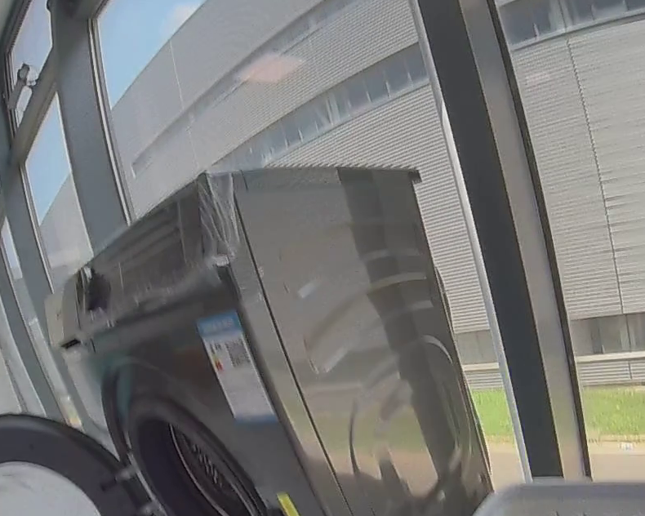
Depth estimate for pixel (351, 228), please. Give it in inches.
20.2 inches
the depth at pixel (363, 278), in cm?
51.2 centimetres
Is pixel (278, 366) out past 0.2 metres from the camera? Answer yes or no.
yes
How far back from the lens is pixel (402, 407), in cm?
52.7 centimetres
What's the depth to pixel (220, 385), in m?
0.431 metres
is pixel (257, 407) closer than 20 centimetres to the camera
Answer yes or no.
no
